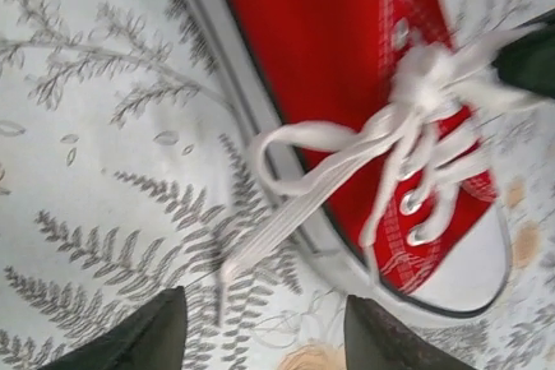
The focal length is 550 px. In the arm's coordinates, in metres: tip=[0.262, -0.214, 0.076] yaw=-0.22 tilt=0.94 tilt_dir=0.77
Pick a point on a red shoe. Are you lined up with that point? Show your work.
Red shoe: pixel (314, 4)
Where the gripper would land if it went straight down: (161, 273)
Gap right in the picture ~ 0.028 m
Gap up in the picture ~ 0.087 m
Picture right, in the arm's axes = (cos(yaw), sin(yaw)) = (cos(-0.22), sin(-0.22)) = (0.976, -0.218)
Picture up, in the arm's axes = (-sin(yaw), cos(yaw)) = (0.218, 0.976)
Move = gap right * picture right + gap up * picture up = 0.028 * (0.976, -0.218) + 0.087 * (0.218, 0.976) = (0.046, 0.079) m
Goal = tip + move = (0.262, -0.214) + (0.046, 0.079) = (0.308, -0.135) m
Length of the move = sqrt(0.046**2 + 0.079**2) = 0.091 m
Lined up (within 0.02 m)? 0.091 >= 0.02, so no
